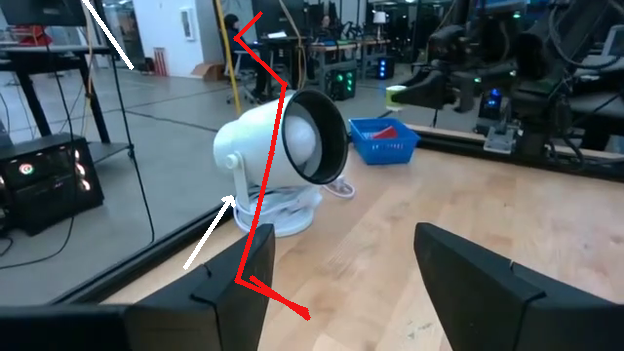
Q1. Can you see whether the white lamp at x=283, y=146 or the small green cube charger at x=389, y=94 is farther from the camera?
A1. the small green cube charger

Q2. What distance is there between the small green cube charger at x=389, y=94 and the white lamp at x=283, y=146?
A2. 10 in

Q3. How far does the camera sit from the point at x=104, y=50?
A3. 86 in

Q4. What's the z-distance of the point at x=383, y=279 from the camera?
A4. 14 in

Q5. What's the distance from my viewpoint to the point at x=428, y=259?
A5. 4 in

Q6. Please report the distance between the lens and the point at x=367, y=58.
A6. 200 in

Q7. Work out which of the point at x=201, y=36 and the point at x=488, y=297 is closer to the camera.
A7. the point at x=488, y=297

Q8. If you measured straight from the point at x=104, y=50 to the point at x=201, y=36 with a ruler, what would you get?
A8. 138 in

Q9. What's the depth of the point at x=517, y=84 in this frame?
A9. 20 in

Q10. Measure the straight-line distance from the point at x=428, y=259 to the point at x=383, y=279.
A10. 11 in

